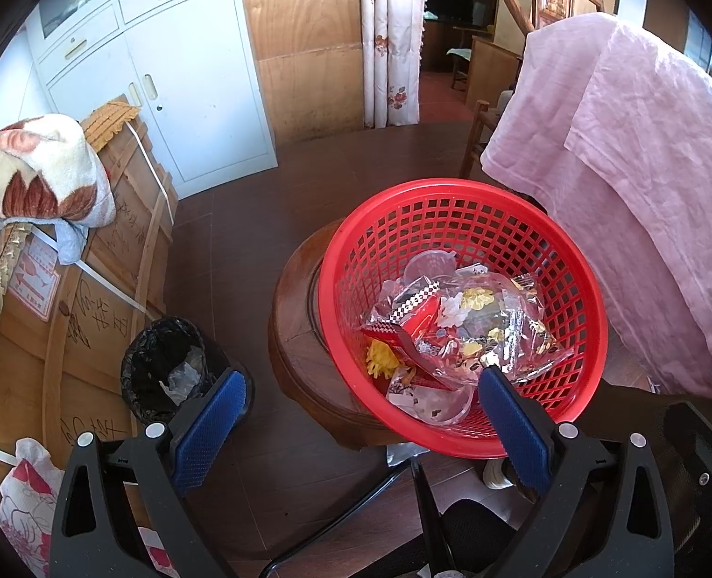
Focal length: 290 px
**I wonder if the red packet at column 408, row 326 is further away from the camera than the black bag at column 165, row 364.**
no

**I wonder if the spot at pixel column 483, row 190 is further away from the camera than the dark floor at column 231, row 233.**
no

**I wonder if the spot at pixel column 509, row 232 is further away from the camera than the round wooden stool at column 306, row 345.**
no

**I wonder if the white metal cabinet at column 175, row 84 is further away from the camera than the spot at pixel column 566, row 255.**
yes

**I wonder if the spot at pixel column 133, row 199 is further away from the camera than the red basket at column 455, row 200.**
yes

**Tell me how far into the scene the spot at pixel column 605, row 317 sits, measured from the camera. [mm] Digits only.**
151

